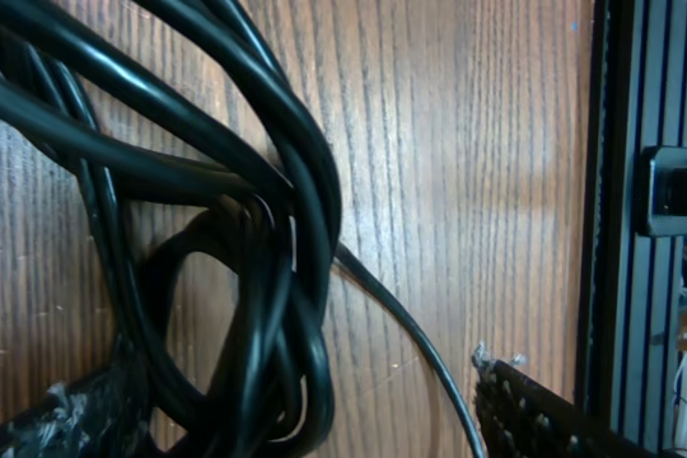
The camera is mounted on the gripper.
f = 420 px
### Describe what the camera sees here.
A bundle of black cable is looped up on a brown wooden surface, with a thinner black cord running down from it. A dark grooved rail stands along the right side with a black fitting on it. Dark, worn-looking gripper tips show at the bottom of the view.

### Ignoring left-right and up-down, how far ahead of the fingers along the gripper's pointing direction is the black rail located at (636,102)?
Around 0.143 meters

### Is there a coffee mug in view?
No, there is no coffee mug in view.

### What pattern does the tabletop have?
It has a wood grain pattern of dark streaks running up and down the view.

